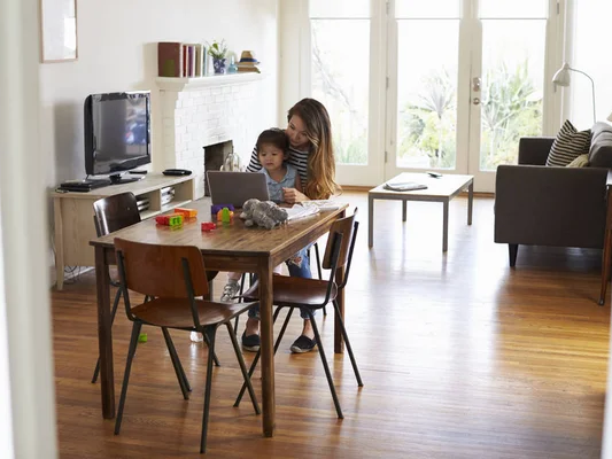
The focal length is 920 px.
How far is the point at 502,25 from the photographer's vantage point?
996 cm

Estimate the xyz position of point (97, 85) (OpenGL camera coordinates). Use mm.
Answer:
(-1491, 1028, -6557)

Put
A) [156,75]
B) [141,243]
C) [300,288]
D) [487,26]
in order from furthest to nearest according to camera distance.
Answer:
[487,26]
[156,75]
[300,288]
[141,243]

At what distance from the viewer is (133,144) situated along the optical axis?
671 cm

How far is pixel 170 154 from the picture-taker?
303 inches

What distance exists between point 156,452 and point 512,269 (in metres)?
3.79

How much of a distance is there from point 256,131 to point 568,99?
11.1 feet

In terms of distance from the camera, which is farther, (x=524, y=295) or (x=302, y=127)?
(x=524, y=295)

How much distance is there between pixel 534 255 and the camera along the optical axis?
7034mm

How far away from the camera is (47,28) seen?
5.86 meters

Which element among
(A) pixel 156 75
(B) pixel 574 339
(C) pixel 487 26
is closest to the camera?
(B) pixel 574 339

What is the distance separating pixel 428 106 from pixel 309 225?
262 inches

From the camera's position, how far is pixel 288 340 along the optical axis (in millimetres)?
4869

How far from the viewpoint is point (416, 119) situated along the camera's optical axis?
34.2 feet

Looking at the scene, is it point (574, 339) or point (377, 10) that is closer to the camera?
point (574, 339)

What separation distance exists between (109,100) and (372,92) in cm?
474

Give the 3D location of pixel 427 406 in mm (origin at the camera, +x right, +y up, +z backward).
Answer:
(518, -756, -3898)

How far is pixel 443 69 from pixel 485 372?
641cm

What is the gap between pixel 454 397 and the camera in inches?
158

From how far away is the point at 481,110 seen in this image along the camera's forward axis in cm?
1013

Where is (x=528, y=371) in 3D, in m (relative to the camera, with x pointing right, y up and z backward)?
(1.07, -0.68, -4.38)

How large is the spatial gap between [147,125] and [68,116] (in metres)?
0.84

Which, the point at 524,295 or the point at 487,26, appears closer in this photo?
the point at 524,295
